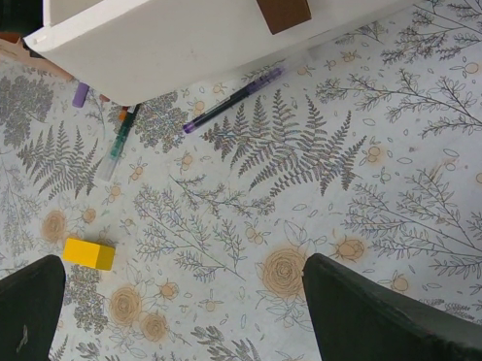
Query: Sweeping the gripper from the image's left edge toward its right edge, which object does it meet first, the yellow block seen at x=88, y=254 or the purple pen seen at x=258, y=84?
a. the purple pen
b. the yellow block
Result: b
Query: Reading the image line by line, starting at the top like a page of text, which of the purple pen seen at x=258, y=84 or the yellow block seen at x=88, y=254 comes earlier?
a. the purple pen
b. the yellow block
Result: a
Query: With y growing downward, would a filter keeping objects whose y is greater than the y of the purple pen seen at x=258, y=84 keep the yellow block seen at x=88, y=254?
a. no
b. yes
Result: b
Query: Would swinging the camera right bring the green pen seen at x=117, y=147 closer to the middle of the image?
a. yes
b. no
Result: b
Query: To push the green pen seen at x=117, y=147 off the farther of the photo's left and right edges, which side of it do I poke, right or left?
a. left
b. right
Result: a
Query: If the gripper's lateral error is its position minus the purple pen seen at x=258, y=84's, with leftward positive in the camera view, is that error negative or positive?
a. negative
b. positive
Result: b
